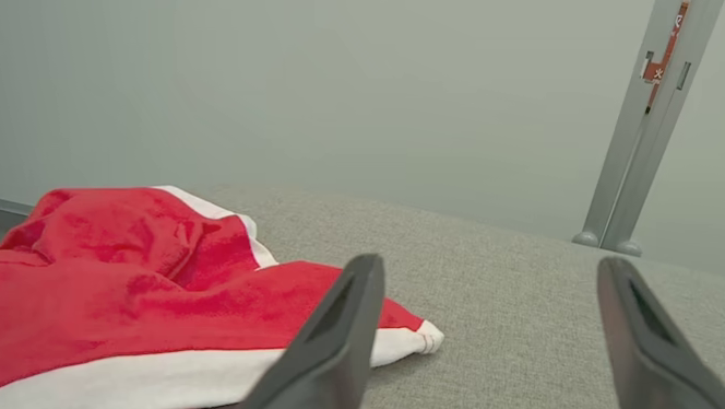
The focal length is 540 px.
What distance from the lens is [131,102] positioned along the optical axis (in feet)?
2.880

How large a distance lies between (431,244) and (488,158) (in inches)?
14.40

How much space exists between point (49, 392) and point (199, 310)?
0.232 ft

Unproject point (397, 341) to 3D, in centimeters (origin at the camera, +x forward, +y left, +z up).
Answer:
(28.0, -1.9, -7.2)

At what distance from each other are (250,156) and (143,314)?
1.972 feet

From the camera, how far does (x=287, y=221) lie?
44.6 cm

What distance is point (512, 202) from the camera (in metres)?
0.770

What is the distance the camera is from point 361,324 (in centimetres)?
9.0

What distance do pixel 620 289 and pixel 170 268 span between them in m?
0.283

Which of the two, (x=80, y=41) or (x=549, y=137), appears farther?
(x=80, y=41)

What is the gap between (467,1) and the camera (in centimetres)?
68.0

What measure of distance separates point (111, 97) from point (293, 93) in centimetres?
28.2

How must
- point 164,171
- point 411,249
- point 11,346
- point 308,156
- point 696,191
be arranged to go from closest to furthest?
point 11,346 < point 411,249 < point 696,191 < point 308,156 < point 164,171

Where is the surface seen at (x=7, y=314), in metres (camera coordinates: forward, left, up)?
(0.263, 0.154, -0.049)

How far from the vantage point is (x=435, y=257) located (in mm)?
402

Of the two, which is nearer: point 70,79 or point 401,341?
point 401,341

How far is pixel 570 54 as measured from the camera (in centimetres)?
66.7

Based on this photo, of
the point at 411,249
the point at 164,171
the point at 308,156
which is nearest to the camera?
the point at 411,249

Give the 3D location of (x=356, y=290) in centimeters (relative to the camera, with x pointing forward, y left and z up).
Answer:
(9.4, 0.1, -1.5)

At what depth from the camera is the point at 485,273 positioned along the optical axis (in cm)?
38.5

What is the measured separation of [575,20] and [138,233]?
1.840 feet

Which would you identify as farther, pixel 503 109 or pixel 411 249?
pixel 503 109

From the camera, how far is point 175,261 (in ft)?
1.075
